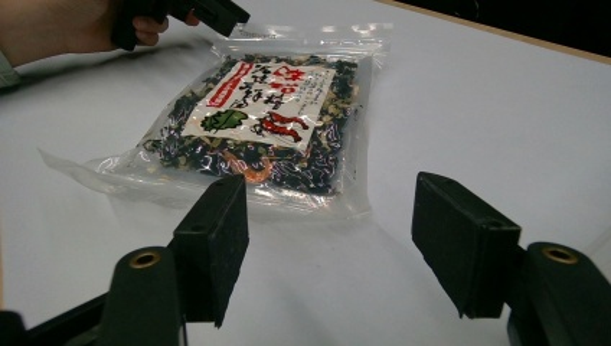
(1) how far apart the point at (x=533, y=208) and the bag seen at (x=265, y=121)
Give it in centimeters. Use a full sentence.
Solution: As the crow flies, the point at (x=533, y=208) to the bag seen at (x=265, y=121) is 18.4 cm.
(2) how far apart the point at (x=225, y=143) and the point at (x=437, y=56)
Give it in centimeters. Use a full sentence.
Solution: As the crow flies, the point at (x=225, y=143) to the point at (x=437, y=56) is 25.7 cm.
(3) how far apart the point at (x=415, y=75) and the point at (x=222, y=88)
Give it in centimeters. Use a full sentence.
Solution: As the crow flies, the point at (x=415, y=75) to the point at (x=222, y=88) is 18.8 cm.
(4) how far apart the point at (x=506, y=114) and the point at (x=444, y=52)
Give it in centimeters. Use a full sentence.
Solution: As the crow flies, the point at (x=506, y=114) to the point at (x=444, y=52) is 12.5 cm.
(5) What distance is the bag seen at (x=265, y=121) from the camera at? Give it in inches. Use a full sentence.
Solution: The bag seen at (x=265, y=121) is at a depth of 9.3 in.
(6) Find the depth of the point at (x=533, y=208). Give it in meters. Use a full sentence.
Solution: The point at (x=533, y=208) has a depth from the camera of 0.188 m.
